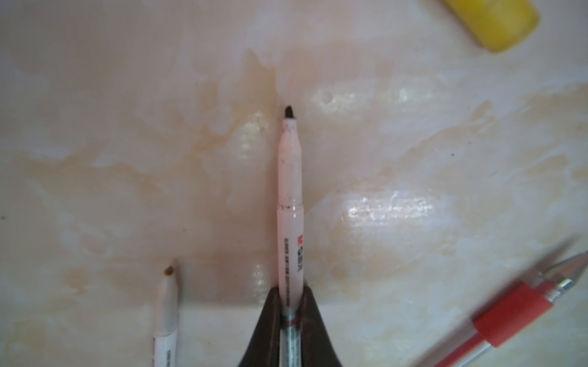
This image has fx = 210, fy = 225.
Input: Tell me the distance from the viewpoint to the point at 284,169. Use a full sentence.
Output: The point at 284,169 appears at a camera distance of 7.0 cm.
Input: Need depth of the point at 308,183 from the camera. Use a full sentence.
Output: By my estimate, the point at 308,183 is 7.9 cm from the camera.
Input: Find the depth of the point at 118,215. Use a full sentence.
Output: The range from the camera to the point at 118,215 is 8.4 cm.
